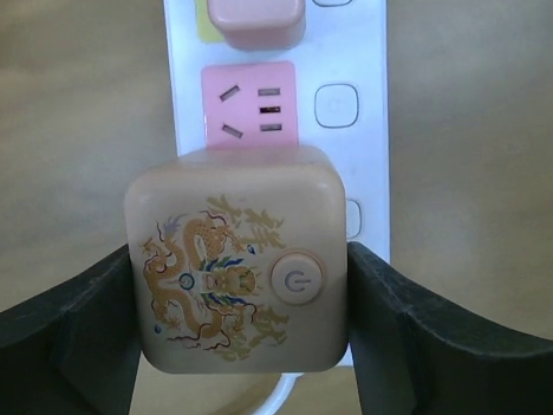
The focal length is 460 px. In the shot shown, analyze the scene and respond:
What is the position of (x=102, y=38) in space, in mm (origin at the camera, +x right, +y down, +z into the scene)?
(-73, -71, 190)

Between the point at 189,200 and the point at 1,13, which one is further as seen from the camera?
the point at 1,13

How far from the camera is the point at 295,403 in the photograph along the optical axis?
0.22 m

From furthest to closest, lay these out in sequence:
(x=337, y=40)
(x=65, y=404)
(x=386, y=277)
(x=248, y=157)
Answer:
(x=337, y=40) → (x=248, y=157) → (x=386, y=277) → (x=65, y=404)

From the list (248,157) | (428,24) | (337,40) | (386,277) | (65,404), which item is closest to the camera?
(65,404)

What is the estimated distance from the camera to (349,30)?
0.525 feet

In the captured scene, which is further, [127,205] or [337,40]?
[337,40]

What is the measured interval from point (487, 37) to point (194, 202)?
0.14 meters

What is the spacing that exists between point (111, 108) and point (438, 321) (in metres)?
0.16

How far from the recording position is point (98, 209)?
20.6 cm

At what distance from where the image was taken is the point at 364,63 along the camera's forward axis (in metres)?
0.16

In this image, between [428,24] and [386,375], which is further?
[428,24]

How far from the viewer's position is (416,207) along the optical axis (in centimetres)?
20.0

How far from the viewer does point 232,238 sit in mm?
112

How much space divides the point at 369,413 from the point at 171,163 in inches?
3.25

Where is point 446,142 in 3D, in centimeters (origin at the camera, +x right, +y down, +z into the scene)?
(7.1, -2.7, 19.4)

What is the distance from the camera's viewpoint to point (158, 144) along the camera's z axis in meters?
0.20

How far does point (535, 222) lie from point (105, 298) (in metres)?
0.18

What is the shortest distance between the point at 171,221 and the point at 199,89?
0.227ft

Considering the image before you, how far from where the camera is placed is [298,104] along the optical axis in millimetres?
165

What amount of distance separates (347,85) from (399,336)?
101 millimetres

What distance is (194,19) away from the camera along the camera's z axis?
0.521 feet

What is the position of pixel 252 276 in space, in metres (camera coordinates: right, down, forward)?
(-0.006, 0.017, 0.113)
